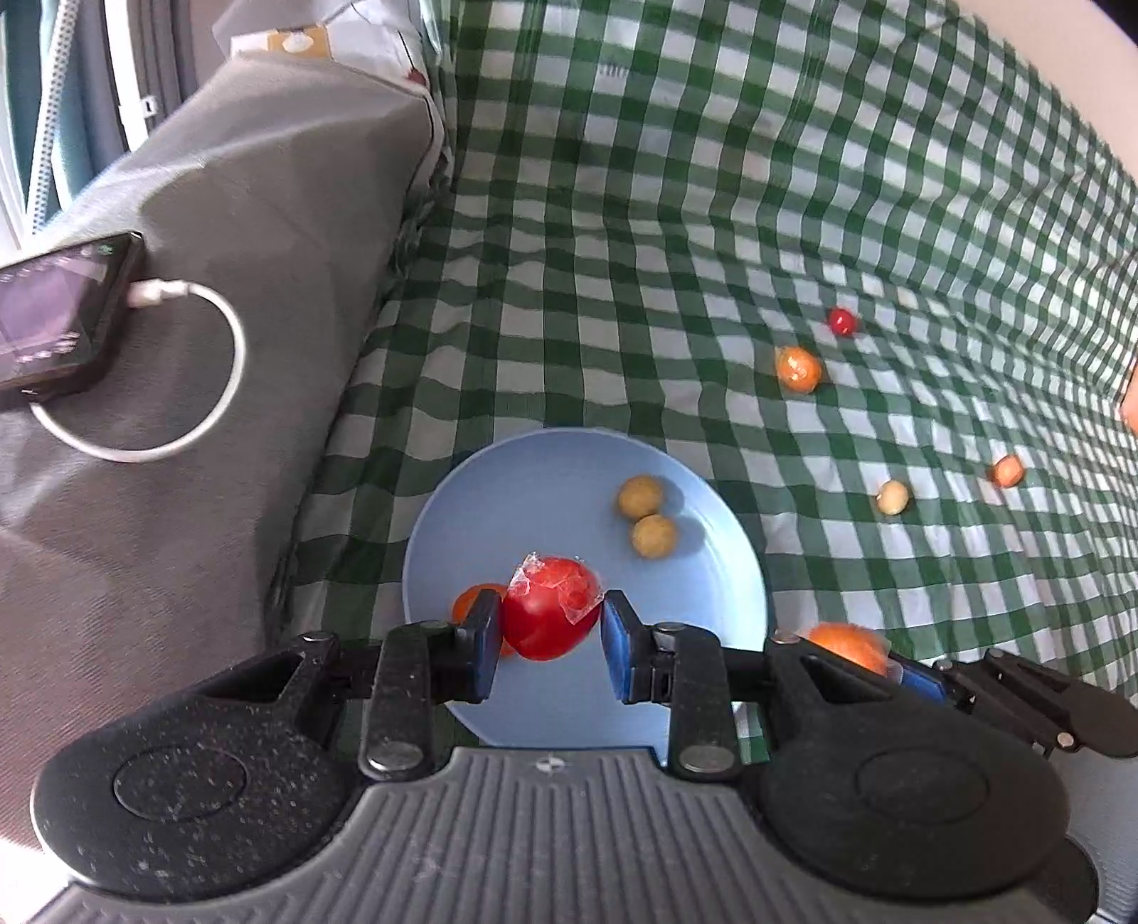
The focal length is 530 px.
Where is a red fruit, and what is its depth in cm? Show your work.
Pixel: (550, 617)
Edge pixels: (543, 661), (557, 556)
Span in pixels = sqrt((557 - 543)^2 + (661 - 556)^2) = 106 px
Physical span: about 2.9 cm
Distance = focal length * physical span / span in pixels = 530 * 2.9 / 106 = 14.5 cm
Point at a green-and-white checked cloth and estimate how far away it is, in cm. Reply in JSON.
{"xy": [641, 235], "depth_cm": 48.1}
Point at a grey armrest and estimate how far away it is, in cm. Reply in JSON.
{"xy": [235, 249], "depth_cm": 18.5}
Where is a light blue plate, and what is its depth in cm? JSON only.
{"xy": [541, 484], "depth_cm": 30.1}
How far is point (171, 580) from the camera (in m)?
0.137
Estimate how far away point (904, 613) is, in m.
0.307
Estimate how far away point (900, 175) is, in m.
0.457
